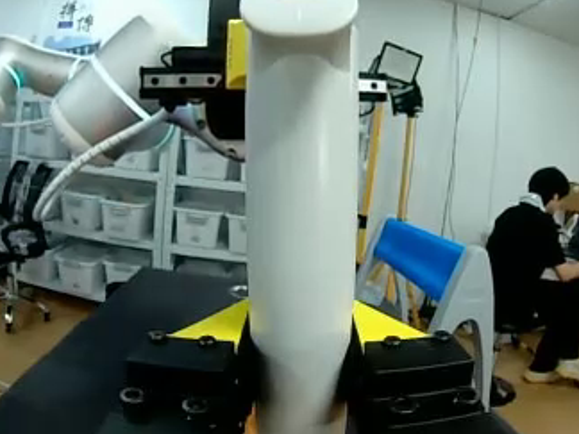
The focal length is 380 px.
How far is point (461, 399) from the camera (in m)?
0.062
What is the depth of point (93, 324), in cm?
59.0
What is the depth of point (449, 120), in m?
2.842
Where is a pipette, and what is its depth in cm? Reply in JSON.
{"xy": [302, 249], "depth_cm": 7.1}
